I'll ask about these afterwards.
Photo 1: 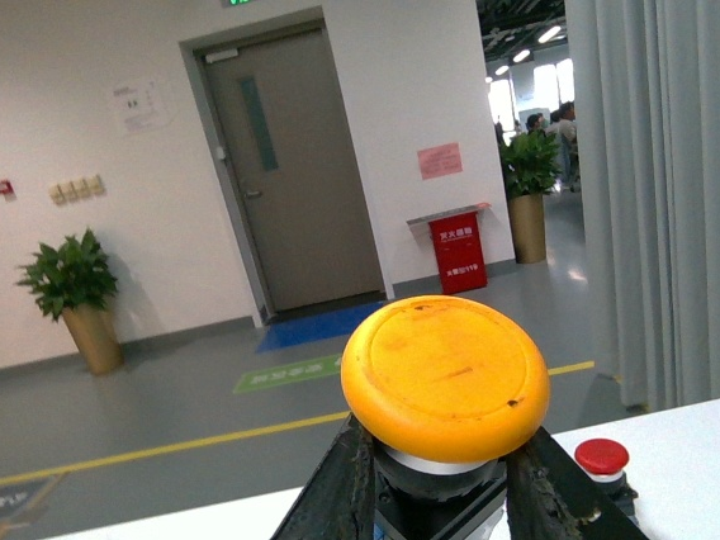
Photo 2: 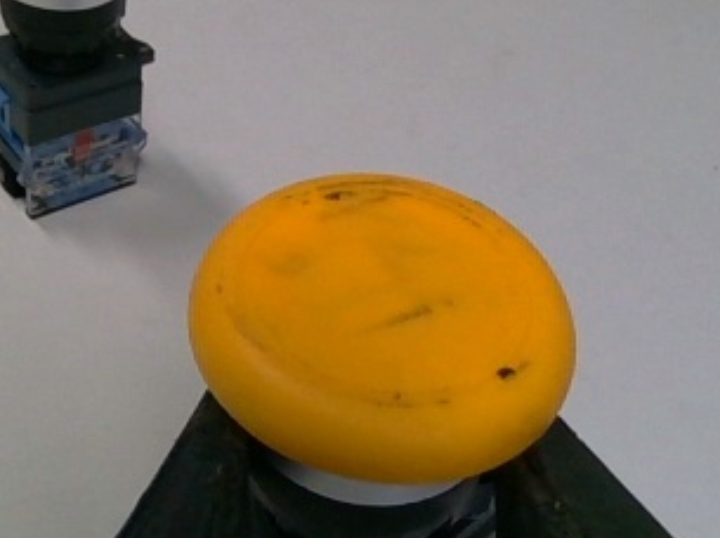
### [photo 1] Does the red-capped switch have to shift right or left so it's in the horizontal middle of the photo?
left

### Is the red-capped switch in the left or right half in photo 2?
left

